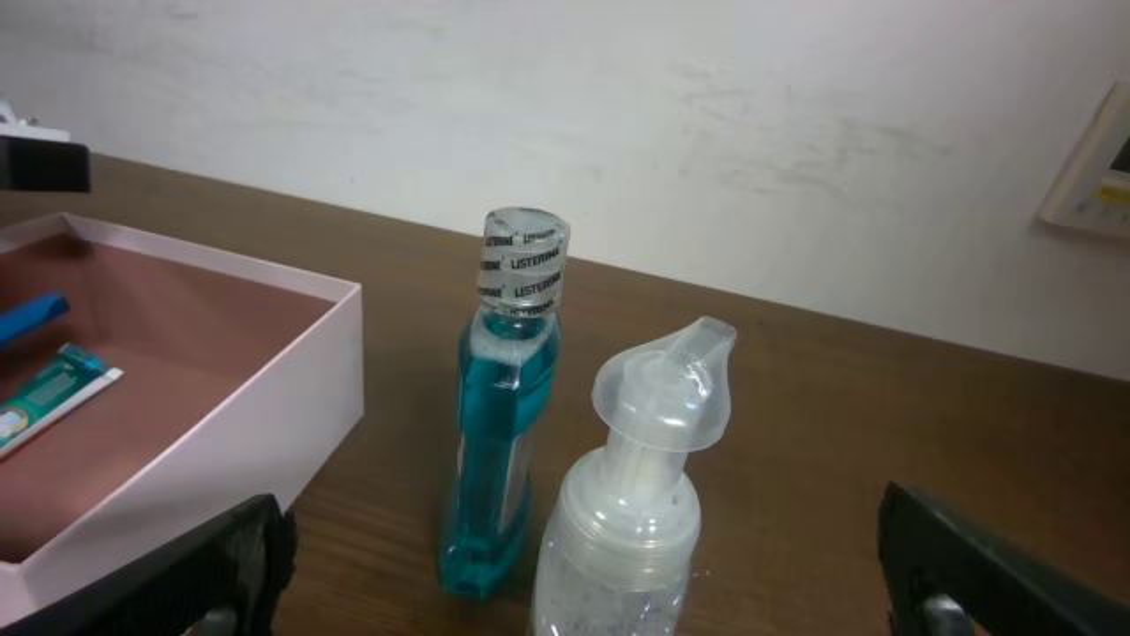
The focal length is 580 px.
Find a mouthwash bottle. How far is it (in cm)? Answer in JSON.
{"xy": [512, 334], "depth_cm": 21.0}
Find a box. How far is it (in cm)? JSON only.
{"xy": [225, 329], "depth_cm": 34.9}
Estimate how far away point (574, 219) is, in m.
0.607
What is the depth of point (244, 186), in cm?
65.8
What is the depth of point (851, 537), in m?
0.335
